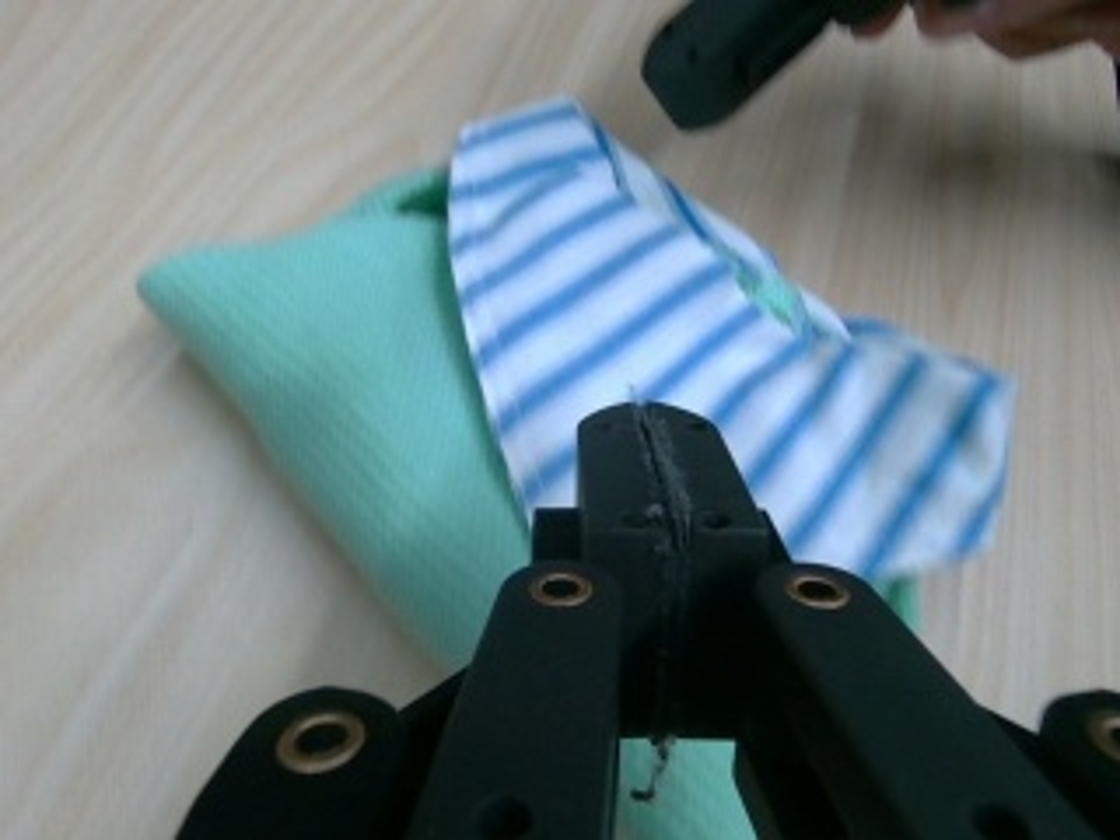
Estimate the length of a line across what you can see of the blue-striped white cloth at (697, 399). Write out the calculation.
Physical size ≈ 11.8 cm
Endpoints: (453, 244), (946, 558)
Size in pixels = sqrt((946 - 453)^2 + (558 - 244)^2) = 585 px
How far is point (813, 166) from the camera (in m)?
0.253
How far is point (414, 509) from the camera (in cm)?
14.2
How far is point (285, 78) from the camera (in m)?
0.226
